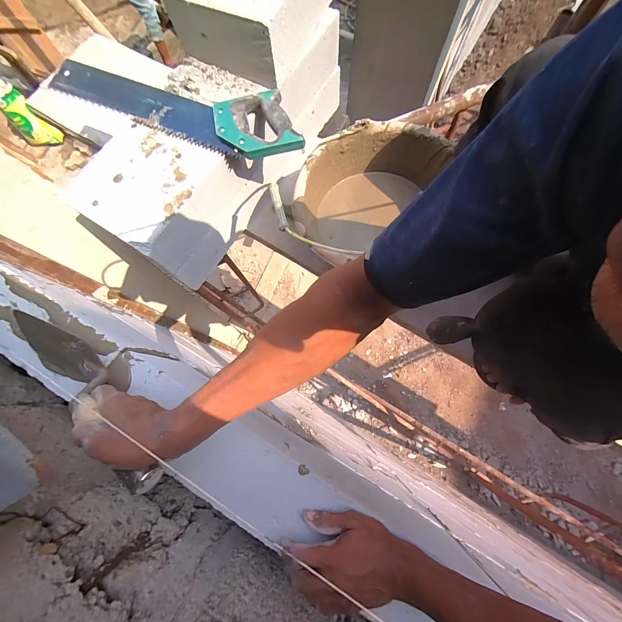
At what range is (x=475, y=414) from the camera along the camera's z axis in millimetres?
1892

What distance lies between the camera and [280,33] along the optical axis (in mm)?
448

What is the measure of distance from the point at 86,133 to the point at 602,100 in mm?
989

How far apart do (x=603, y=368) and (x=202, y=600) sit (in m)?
0.450

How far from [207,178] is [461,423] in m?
2.021

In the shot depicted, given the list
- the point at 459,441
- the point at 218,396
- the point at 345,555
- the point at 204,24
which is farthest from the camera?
the point at 459,441

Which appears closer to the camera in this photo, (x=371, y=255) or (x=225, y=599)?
(x=371, y=255)

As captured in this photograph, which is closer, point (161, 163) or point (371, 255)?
point (371, 255)

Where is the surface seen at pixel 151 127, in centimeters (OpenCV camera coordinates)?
(-27.3, -31.4, 50.6)

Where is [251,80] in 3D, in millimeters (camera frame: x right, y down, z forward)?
(-104, -401, 514)

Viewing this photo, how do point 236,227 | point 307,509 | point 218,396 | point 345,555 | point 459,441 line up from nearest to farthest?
point 218,396 → point 345,555 → point 307,509 → point 236,227 → point 459,441

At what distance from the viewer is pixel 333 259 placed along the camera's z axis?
1.472 ft

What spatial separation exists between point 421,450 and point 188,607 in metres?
1.852

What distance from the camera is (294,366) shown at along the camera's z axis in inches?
11.21

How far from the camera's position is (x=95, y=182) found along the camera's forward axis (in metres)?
0.492

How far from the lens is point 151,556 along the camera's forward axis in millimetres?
322

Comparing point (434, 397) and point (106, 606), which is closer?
point (106, 606)

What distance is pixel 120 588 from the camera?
0.283 meters

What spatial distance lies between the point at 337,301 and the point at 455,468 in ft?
6.637

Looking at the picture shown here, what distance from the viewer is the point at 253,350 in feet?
0.943

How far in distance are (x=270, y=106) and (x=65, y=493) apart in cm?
58.9

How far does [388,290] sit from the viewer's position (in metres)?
0.246

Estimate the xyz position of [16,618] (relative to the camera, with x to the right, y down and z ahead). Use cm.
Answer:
(-20.4, 21.3, 20.4)
